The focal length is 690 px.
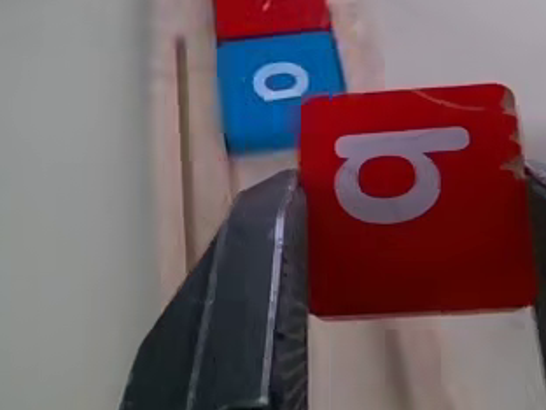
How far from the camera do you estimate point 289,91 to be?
7.11 inches

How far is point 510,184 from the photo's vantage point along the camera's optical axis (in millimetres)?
95

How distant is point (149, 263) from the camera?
167 mm

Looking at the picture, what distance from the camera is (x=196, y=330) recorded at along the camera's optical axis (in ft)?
0.221

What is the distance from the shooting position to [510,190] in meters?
0.095

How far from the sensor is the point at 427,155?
0.099 metres

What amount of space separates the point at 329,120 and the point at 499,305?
0.036 meters

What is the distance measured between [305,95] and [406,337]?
0.219ft

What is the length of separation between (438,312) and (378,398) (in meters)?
0.058

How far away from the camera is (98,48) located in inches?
7.94

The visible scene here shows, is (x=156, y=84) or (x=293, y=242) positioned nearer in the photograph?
(x=293, y=242)

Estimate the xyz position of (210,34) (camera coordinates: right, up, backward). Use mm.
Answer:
(-18, 49, -196)

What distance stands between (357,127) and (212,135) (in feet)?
0.273

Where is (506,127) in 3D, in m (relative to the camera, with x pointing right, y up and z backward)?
(0.034, 0.011, -0.098)

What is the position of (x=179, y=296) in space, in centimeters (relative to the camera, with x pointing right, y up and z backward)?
(-0.9, -0.9, -7.1)

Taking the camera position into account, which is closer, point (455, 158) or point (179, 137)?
point (455, 158)

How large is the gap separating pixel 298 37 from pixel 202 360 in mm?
138

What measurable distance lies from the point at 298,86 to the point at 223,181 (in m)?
0.032

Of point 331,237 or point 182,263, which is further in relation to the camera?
point 182,263

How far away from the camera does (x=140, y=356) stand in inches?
2.60

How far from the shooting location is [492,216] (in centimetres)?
9.4
